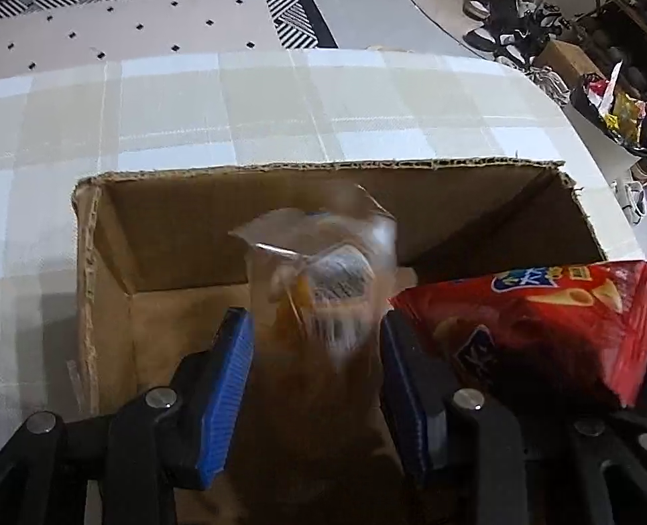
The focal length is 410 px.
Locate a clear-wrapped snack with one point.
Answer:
(320,289)

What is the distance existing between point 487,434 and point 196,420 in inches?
2.26

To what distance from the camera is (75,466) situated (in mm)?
66

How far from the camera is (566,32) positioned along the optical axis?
53.88 inches

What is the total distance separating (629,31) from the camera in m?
1.178

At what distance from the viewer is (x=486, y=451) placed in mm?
67

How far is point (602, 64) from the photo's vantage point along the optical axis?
1.237m

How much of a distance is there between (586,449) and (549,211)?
0.139 metres

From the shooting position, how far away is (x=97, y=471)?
0.221 feet

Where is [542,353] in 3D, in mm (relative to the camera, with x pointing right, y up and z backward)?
(58, -25, -97)

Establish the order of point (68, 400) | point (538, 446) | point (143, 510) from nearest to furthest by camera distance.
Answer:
point (143, 510)
point (538, 446)
point (68, 400)

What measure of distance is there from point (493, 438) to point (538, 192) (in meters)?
0.147

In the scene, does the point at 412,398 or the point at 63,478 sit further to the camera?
the point at 412,398

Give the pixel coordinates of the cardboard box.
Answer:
(108,230)

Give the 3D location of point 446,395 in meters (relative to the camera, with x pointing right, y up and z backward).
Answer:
(0.026, -0.029, -0.084)

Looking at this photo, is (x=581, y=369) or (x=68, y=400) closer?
(x=581, y=369)

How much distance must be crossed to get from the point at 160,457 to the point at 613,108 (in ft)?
3.866

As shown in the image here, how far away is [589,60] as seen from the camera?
122.5cm

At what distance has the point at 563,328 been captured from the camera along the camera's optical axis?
0.304 feet
